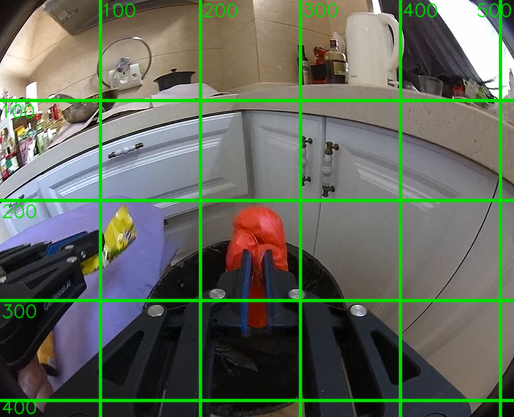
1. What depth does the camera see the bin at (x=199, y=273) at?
31.6 centimetres
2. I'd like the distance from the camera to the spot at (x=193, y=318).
6.3 centimetres
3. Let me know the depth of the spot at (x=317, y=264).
26.8 centimetres
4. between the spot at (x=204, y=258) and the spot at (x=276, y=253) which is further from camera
the spot at (x=204, y=258)
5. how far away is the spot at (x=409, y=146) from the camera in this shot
21.6 centimetres
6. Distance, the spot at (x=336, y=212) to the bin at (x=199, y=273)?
31.0 centimetres
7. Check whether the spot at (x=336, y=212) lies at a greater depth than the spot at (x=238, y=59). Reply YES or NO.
NO
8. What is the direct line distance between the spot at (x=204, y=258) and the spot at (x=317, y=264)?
18.5 centimetres
